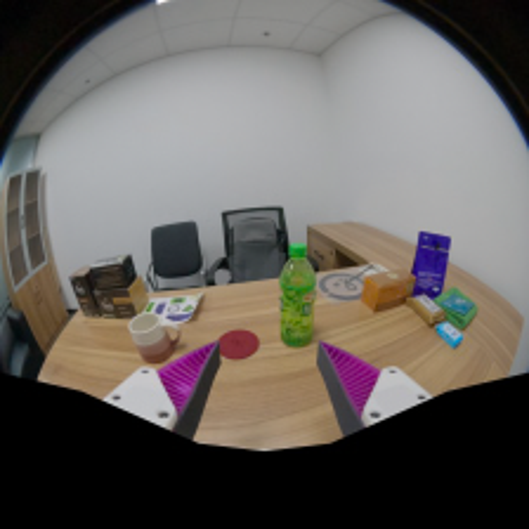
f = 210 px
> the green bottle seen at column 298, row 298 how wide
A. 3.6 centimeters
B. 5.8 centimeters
B
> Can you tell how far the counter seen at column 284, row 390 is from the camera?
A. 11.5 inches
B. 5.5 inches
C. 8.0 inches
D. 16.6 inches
A
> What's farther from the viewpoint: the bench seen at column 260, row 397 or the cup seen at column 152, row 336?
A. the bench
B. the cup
B
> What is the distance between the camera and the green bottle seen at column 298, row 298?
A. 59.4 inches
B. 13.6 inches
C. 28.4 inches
B
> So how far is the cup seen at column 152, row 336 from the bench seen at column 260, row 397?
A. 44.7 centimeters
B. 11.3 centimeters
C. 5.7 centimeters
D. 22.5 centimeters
D
